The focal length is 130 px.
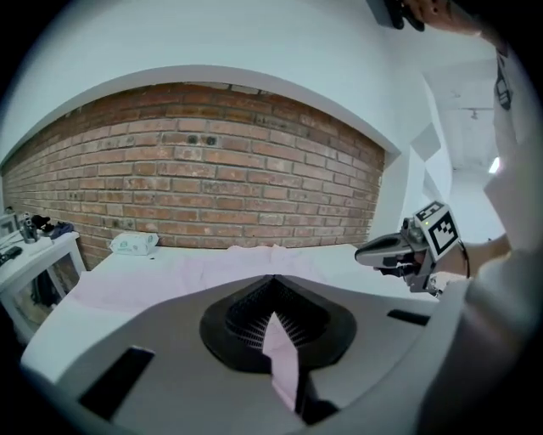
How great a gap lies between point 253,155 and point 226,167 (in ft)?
0.370

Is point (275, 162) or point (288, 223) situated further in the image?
point (288, 223)

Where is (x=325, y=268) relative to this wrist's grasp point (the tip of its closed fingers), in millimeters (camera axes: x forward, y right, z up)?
(357, 207, -163)

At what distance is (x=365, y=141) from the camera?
61.6 centimetres

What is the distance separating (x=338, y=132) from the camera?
551 mm

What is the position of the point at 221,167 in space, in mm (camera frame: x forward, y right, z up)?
(453, -193, 176)

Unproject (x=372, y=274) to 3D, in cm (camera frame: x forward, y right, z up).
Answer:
(42.6, 42.2, -25.7)

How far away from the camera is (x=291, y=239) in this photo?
24.59 inches

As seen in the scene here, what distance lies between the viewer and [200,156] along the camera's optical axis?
421mm

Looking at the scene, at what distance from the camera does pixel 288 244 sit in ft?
2.060

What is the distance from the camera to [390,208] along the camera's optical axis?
0.674 metres

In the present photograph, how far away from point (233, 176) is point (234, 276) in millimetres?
359

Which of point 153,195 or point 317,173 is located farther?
point 317,173

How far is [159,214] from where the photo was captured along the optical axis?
42.0 centimetres

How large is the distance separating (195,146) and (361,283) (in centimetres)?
79.7

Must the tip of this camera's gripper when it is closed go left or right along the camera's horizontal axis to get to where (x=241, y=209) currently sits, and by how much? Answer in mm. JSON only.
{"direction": "left", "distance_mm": 132}

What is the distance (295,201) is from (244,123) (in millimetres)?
395

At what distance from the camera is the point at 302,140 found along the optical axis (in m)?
0.515

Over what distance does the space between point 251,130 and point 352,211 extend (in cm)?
70.5

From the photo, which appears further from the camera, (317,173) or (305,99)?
(317,173)

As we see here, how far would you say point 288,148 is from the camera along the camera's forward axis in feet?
1.665

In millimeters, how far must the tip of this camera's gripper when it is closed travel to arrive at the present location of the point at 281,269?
345

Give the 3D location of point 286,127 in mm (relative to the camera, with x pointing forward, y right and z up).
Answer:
(480, 62, 364)

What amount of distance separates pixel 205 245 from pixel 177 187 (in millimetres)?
267

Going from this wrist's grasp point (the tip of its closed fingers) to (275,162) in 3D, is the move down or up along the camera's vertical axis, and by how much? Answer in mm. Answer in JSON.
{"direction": "up", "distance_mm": 266}
